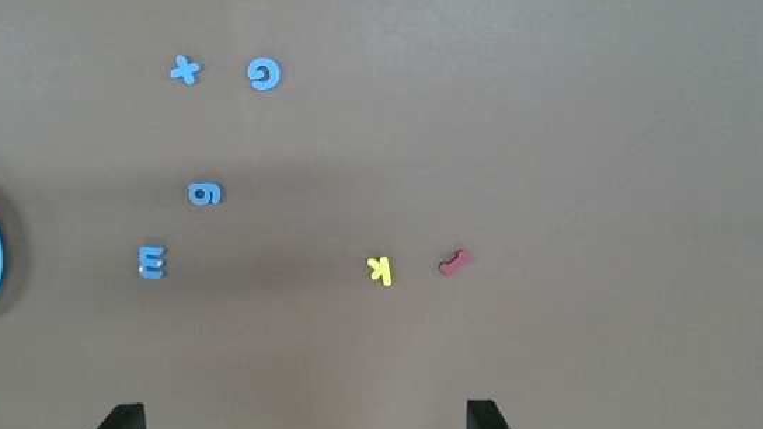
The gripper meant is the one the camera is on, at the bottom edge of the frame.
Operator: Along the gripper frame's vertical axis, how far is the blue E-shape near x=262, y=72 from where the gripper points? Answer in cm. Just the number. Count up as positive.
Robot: +15.8
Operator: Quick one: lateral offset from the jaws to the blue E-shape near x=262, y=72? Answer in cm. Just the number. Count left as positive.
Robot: +6.7
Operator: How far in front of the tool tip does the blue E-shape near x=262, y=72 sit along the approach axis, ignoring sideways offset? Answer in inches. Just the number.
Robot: 16.3
